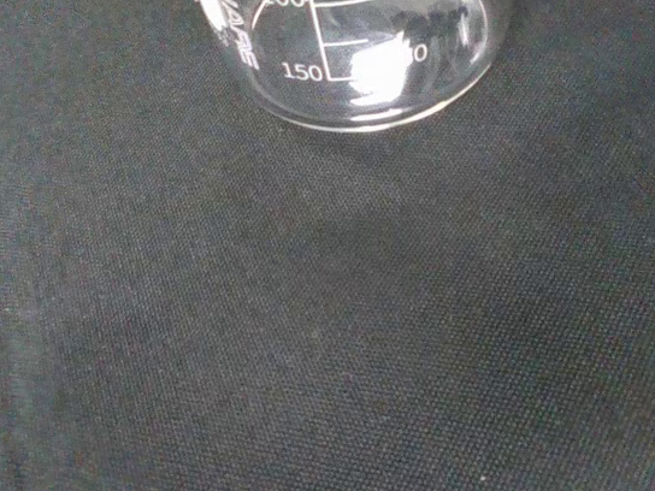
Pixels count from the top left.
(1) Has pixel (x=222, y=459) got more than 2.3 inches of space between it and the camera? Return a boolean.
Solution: True
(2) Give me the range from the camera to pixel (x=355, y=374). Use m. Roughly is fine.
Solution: Roughly 0.14 metres.
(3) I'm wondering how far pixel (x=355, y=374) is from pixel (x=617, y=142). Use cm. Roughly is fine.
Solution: Roughly 7 centimetres.
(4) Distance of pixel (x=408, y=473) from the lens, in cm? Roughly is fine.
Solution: Roughly 13 centimetres.
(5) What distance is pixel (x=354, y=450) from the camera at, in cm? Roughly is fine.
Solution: Roughly 14 centimetres.
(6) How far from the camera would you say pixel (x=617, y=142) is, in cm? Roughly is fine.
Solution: Roughly 15 centimetres.
